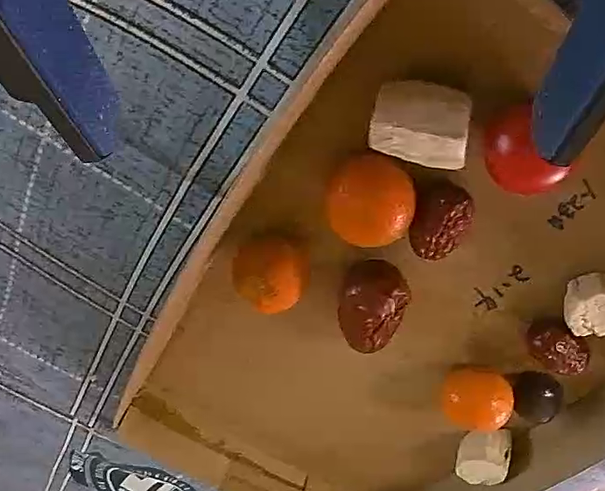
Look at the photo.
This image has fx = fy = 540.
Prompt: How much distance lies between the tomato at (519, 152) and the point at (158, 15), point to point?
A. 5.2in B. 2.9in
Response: A.

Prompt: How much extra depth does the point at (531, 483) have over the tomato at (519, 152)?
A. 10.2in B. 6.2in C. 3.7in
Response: C.

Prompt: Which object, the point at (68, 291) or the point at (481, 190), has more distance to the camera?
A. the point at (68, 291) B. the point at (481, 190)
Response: A.

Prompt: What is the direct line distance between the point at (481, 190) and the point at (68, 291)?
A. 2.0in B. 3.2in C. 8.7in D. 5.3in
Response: C.

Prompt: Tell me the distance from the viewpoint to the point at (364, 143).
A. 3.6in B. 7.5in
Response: B.

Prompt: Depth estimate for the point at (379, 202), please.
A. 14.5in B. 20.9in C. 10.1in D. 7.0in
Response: D.

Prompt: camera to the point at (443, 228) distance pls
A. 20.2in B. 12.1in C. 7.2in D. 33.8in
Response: C.

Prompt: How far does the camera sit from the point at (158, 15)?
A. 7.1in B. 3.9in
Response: A.

